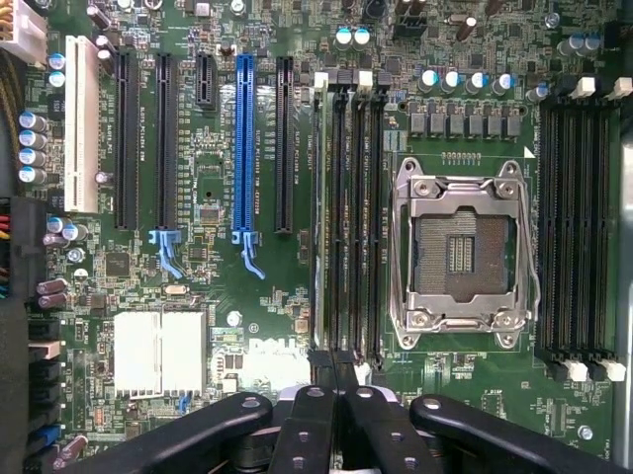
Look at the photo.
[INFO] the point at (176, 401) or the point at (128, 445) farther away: The point at (176, 401)
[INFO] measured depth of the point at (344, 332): 8.2 inches
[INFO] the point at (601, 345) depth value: 8.4 inches
